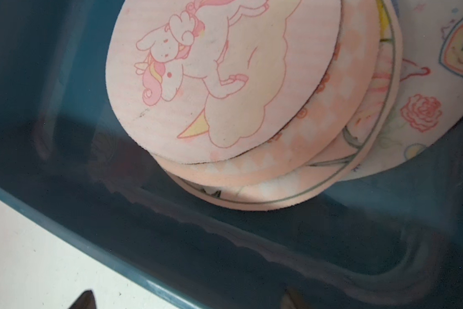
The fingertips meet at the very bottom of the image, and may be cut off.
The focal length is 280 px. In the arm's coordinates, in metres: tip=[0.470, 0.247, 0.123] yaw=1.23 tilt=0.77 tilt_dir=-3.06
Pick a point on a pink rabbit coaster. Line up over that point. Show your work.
Pink rabbit coaster: pixel (224, 33)
Where the gripper would land: (245, 264)
Error right in the picture ≈ -0.005 m
Error up in the picture ≈ 0.138 m
Picture right, in the arm's axes = (cos(yaw), sin(yaw)) = (cos(1.23), sin(1.23)) = (0.334, 0.942)
Picture up, in the arm's axes = (-sin(yaw), cos(yaw)) = (-0.942, 0.334)
Move = error right · picture right + error up · picture up = -0.005 · (0.334, 0.942) + 0.138 · (-0.942, 0.334) = (-0.132, 0.041) m
New position = tip + move = (0.470, 0.247) + (-0.132, 0.041) = (0.338, 0.288) m
Distance to move = √((-0.132)² + 0.041²) = 0.138 m
Lined up to begin with (within 0.02 m)? 0.138 ≥ 0.02, so no
